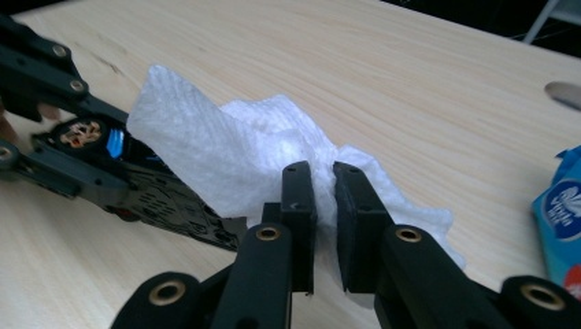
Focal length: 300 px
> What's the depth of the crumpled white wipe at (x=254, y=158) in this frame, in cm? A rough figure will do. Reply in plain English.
Looking through the camera, the crumpled white wipe at (x=254, y=158) is about 11 centimeters away.
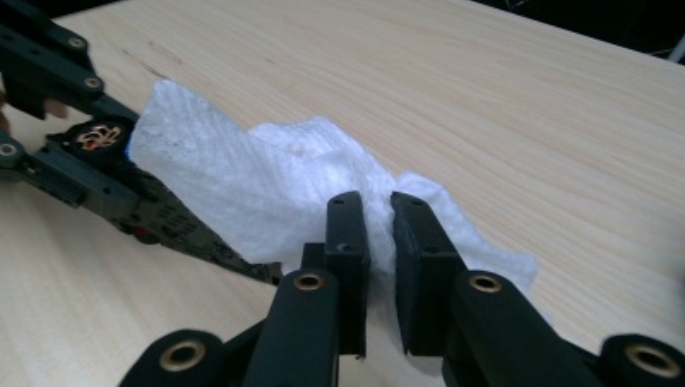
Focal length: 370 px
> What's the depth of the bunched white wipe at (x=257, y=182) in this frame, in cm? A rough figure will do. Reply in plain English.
Looking through the camera, the bunched white wipe at (x=257, y=182) is about 10 centimeters away.
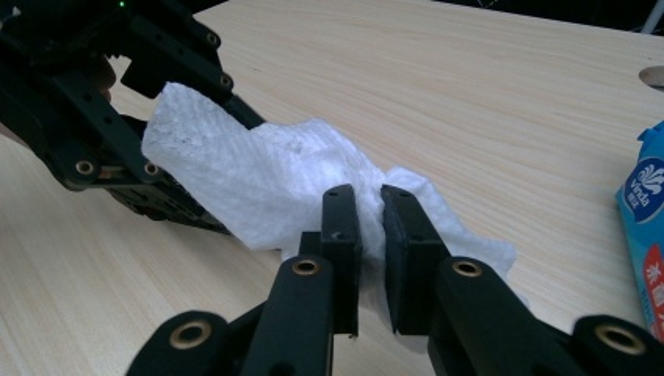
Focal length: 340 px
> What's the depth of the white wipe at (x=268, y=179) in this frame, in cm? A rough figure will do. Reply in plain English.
Looking through the camera, the white wipe at (x=268, y=179) is about 10 centimeters away.
